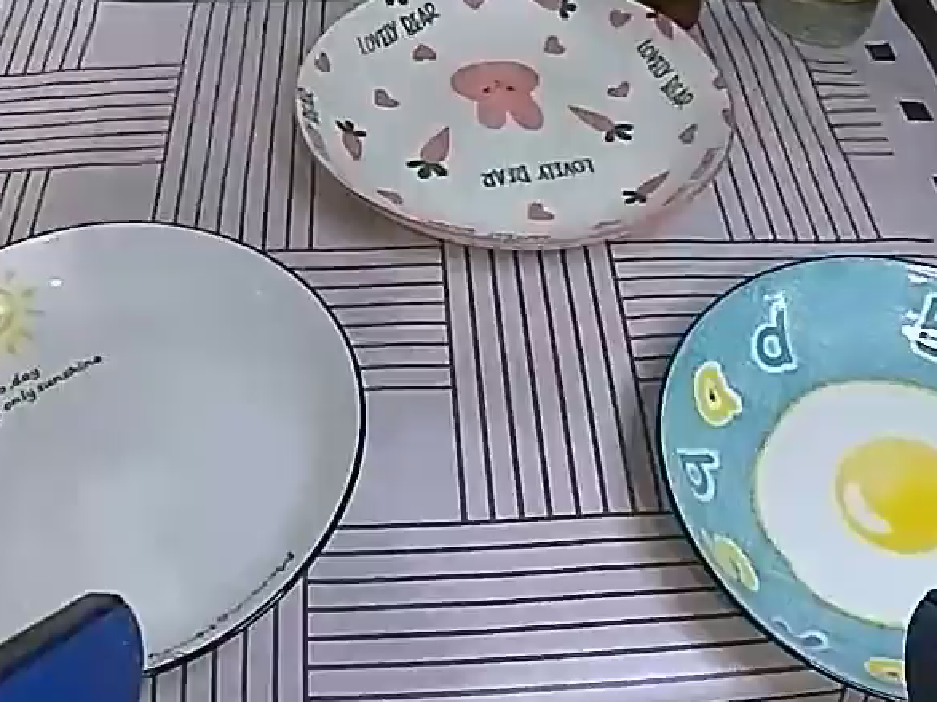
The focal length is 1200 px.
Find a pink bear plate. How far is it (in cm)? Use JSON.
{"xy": [524, 110], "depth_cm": 56.3}
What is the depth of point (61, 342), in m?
0.450
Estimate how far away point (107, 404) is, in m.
0.439
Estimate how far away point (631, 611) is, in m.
0.402
